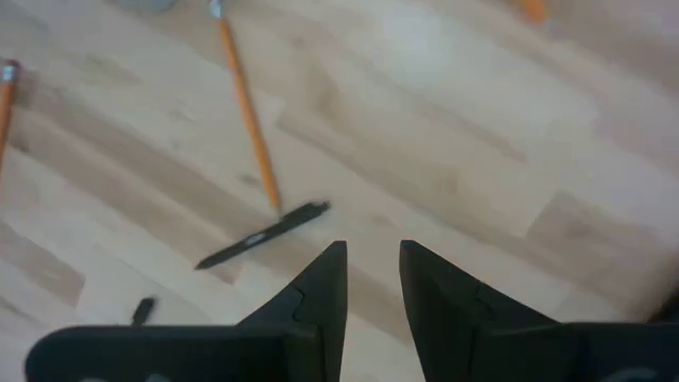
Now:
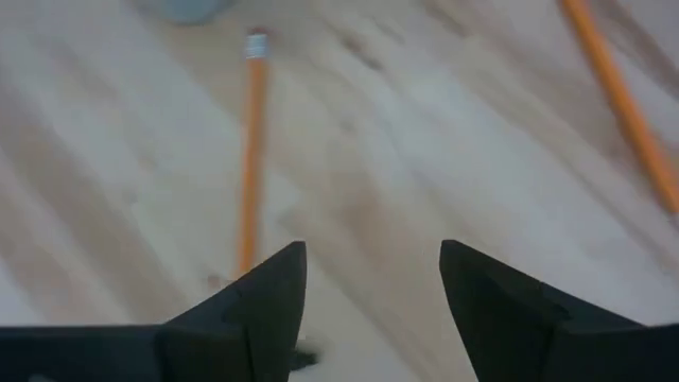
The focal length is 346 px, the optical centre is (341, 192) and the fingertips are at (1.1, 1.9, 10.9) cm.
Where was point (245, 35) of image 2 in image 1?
[208, 3]
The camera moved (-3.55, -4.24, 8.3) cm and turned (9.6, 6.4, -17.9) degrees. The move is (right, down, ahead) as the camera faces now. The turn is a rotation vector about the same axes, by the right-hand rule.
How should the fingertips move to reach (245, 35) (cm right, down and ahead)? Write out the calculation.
In image 1: (208, 3)
Lens distortion: small
Without the rotation = (208, 3) rotated by (-9.6, -6.4, 17.9) degrees = (230, 31)
Shift in x = 230 - 245 = -15 px
Pixels from centre = 230 - 341 = -111 px
Depth = (focal length · move right - pixels from centre · move ahead) / shift = (346 · (-3.55) - (-111) · 8.3) / (-15) = (-1228.3 - (-921.3)) / (-15) = -307 / (-15) = 20.5 cm
Right of the camera = (x - centre x) · depth / focal length = (245 - 341) · 20.5 / 346 = -5.7 cm
Down from the camera = (y - centre y) · depth / focal length = (35 - 192) · 20.5 / 346 = -9.3 cm
Offset = (right, down, depth) - fingertips = (-5.7, -9.3, 20.5) - (1.1, 1.9, 10.9) = (-6.8, -11.2, 9.6) cm
Is that point where the fingertips would close? no
